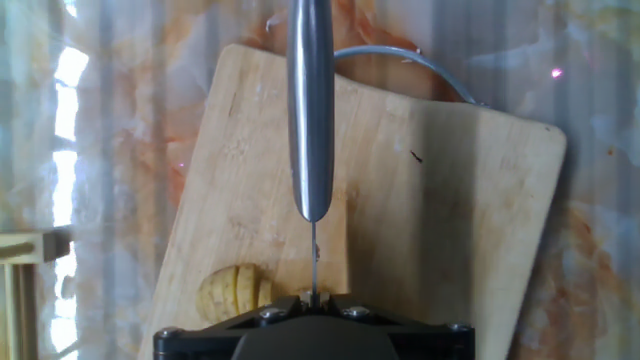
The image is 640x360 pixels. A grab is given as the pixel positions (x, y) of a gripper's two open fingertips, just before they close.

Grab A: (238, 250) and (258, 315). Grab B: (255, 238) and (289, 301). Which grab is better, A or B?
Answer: A

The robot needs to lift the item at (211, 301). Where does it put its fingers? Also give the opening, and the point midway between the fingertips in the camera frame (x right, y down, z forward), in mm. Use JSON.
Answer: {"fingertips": [[223, 252], [243, 324]], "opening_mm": 50, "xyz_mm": [-60, 75, 302]}

